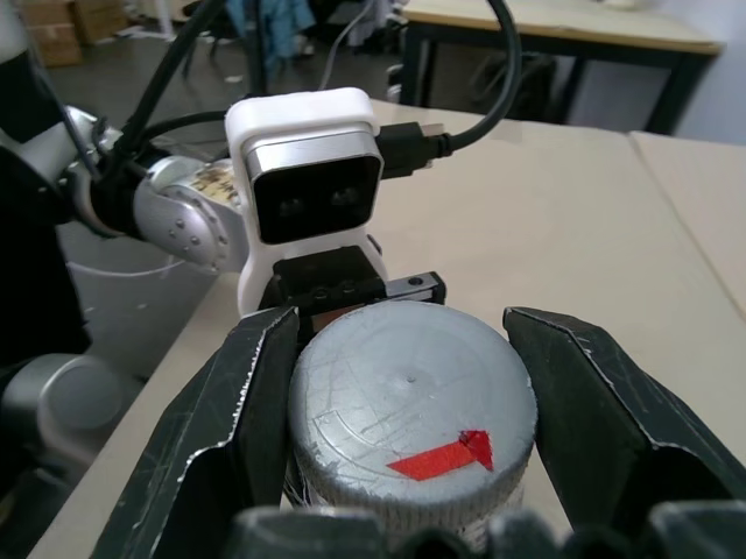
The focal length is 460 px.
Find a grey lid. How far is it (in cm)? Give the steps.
Pixel: (410, 433)
Endpoints: (290, 419), (536, 419)
Span in pixels = 536 - 290 = 246 px
Real span: about 4.1 cm
Distance from the camera = focal length * real span / span in pixels = 460 * 4.1 / 246 = 7.7 cm
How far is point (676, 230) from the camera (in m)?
0.434
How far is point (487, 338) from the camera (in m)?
0.090
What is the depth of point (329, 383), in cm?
8.2
